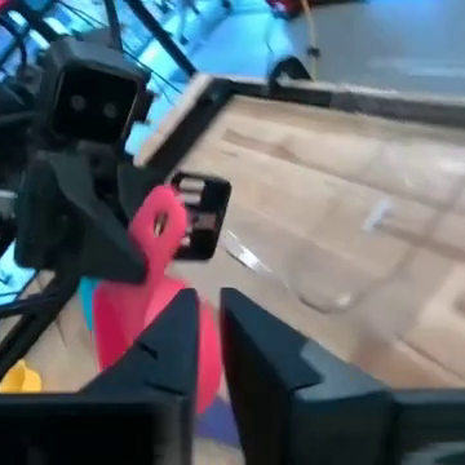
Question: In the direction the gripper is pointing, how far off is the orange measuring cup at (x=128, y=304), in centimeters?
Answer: 5.9

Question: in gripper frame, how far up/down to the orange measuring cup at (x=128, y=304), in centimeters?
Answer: down 3.4

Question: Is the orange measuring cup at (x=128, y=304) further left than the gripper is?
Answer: yes

